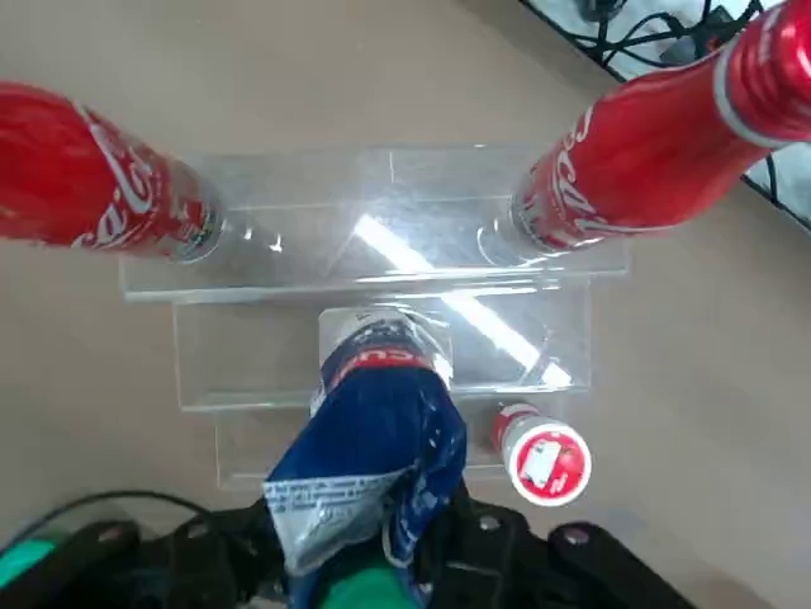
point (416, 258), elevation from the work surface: 151 mm.
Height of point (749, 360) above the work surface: 0 mm.
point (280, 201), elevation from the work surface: 157 mm.
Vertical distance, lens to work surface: 427 mm.
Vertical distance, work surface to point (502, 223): 153 mm.
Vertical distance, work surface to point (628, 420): 0 mm.
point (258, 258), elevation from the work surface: 155 mm.
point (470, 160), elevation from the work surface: 155 mm.
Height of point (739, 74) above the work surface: 322 mm.
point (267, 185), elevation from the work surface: 157 mm.
